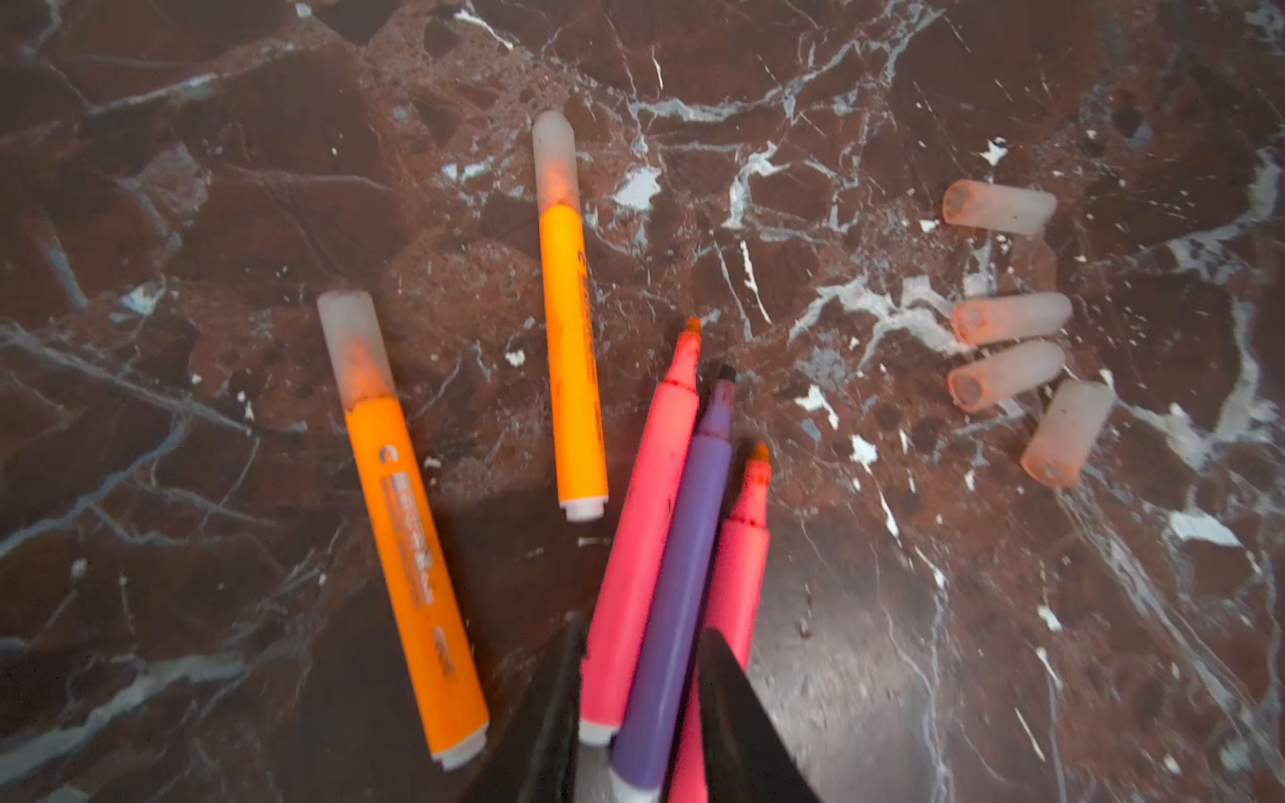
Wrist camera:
> Pushing the orange pen at pixel <430, 626> from its right side in the image, would it travel toward the edge or the middle of the photo?
the edge
> To move the orange pen at pixel <430, 626> to the centre of the picture, should it be slid left or right?
right
> To drag a selection box from the center of the orange pen at pixel <430, 626> to the center of the pale translucent cap at pixel <350, 324> in top-origin pixel coordinates, would the y displacement be positive or negative?
negative
> A pointer held at the purple pen at pixel <644, 740> should indicate the pale translucent cap at pixel <350, 324>. Which way in the image does it aim horizontally, right or left?
left
> If we want the pale translucent cap at pixel <350, 324> and the purple pen at pixel <644, 740> less likely to touch, which way should the purple pen at pixel <644, 740> be nudged sideways in the picture, right or left?
right
